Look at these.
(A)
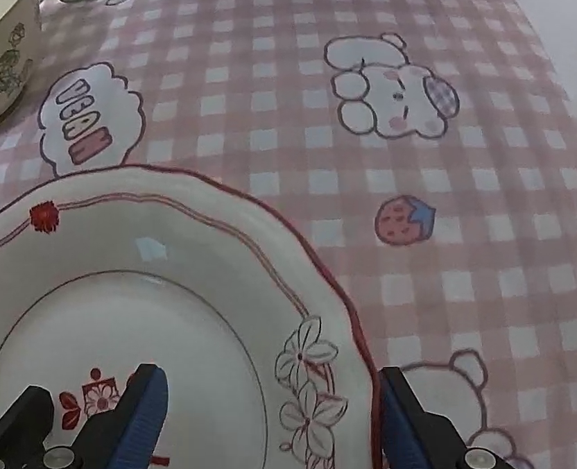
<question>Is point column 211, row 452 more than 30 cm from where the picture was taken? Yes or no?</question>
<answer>No</answer>
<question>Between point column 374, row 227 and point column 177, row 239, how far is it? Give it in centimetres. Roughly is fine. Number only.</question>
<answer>8</answer>
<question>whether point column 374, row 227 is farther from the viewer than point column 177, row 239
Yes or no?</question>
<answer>Yes</answer>
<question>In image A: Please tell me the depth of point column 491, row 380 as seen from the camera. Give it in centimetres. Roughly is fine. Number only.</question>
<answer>14</answer>
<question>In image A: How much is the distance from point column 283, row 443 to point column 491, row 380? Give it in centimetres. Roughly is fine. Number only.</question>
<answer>8</answer>
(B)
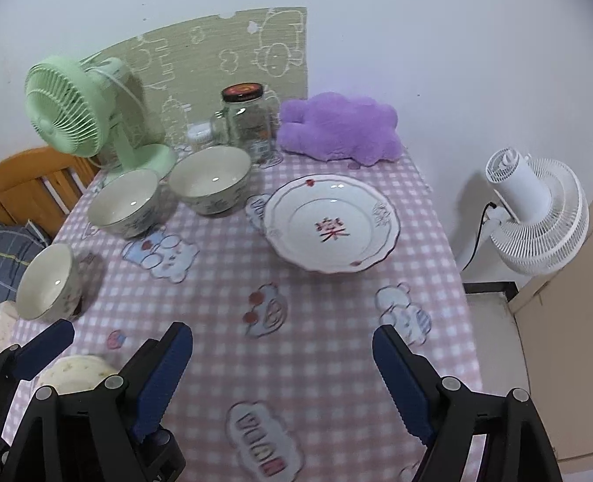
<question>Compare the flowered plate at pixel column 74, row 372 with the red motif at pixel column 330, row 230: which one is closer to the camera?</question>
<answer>flowered plate</answer>
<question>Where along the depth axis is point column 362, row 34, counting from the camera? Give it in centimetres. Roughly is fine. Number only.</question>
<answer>38</answer>
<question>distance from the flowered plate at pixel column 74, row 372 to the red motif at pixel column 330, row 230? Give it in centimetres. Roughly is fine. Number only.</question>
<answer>37</answer>
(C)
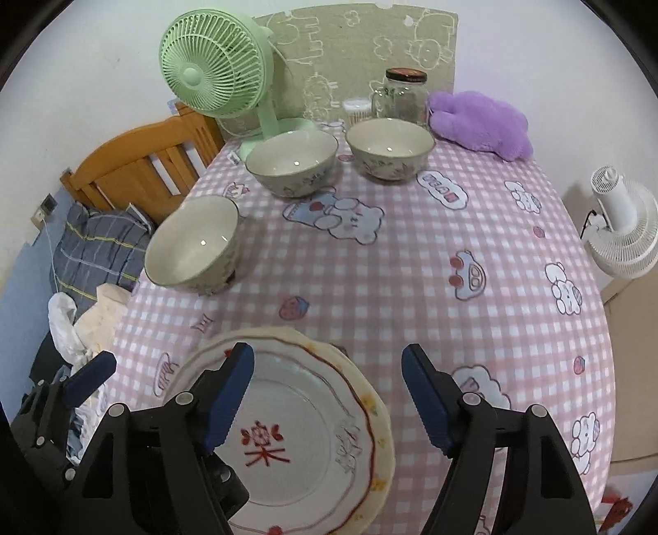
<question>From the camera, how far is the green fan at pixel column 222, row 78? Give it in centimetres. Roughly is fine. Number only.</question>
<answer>24</answer>
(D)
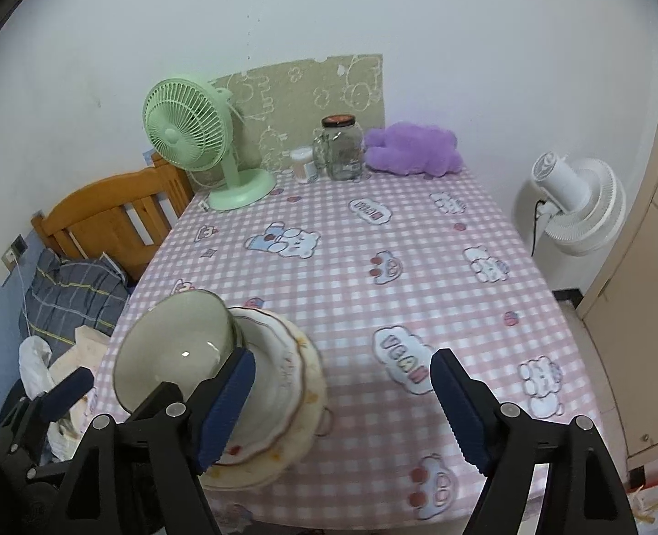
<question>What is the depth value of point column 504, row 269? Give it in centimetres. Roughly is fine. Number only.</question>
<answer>37</answer>
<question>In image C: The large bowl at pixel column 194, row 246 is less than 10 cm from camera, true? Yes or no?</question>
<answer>No</answer>
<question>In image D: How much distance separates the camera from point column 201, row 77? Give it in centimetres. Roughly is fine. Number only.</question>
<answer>53</answer>
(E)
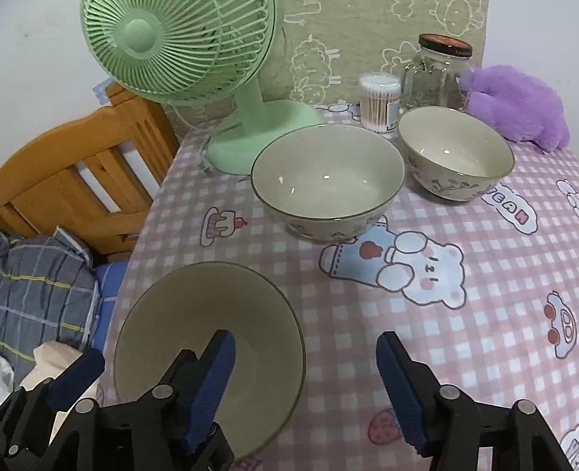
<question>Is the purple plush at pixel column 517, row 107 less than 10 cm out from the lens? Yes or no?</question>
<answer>No</answer>
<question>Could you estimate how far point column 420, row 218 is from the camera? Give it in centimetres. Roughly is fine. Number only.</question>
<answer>26</answer>
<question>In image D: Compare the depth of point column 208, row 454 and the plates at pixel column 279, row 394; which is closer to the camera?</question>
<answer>point column 208, row 454</answer>
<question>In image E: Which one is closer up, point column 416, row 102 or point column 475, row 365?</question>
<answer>point column 475, row 365</answer>
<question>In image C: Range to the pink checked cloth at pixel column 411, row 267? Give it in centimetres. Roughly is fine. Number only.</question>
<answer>27</answer>
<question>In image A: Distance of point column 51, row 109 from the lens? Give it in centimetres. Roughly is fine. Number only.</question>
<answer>21</answer>
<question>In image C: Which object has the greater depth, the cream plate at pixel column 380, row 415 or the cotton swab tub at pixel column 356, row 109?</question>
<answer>cotton swab tub</answer>
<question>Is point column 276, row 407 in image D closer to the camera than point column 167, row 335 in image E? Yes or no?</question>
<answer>No</answer>
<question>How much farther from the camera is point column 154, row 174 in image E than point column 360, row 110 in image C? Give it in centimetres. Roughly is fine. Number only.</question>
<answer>15</answer>
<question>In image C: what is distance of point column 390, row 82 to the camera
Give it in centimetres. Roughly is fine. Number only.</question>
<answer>32</answer>
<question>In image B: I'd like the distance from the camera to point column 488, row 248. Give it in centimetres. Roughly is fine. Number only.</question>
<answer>84</answer>
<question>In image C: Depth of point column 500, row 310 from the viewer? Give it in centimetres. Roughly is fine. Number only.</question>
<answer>23</answer>
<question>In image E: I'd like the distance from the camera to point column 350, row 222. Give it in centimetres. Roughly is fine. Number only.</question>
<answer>19</answer>
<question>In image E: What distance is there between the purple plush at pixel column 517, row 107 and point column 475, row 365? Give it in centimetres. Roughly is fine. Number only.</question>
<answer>38</answer>
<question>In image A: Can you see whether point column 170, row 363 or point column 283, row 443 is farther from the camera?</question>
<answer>point column 170, row 363</answer>
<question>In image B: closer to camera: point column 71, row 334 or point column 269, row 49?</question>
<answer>point column 71, row 334</answer>
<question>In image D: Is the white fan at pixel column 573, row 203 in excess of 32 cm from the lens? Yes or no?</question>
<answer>Yes</answer>
